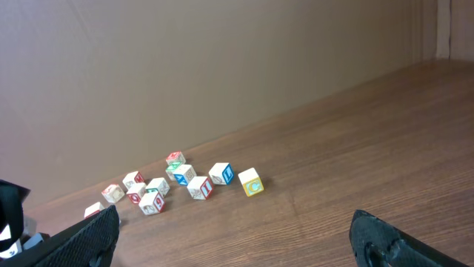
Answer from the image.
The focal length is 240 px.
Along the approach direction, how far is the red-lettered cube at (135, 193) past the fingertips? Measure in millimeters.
317 millimeters forward.
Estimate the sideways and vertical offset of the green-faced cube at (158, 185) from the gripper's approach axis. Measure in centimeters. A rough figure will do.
Aligning the claw with the green-faced cube at (158, 185) in the end effector's frame takes 15 centimeters to the left and 22 centimeters down.
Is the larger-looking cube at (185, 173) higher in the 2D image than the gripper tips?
Yes.
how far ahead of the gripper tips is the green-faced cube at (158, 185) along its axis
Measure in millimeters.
316 millimeters ahead.
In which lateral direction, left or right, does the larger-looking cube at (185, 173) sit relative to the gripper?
Going by the photo, left.
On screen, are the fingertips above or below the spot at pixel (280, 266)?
In the picture, the fingertips are above the spot at pixel (280, 266).
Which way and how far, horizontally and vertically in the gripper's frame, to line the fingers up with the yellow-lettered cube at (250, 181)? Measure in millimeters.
It's 24 millimeters to the right and 157 millimeters down in the gripper's frame.
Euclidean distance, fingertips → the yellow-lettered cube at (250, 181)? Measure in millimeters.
Approximately 291 millimeters.
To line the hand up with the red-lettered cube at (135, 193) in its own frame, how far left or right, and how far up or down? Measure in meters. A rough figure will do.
In the tool frame, pointing the fingers straight at the red-lettered cube at (135, 193) calls for a shift of 0.20 meters to the left and 0.24 meters down.
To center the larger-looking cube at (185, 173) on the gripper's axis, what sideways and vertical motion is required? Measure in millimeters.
In the tool frame, pointing the fingers straight at the larger-looking cube at (185, 173) calls for a shift of 101 millimeters to the left and 204 millimeters down.
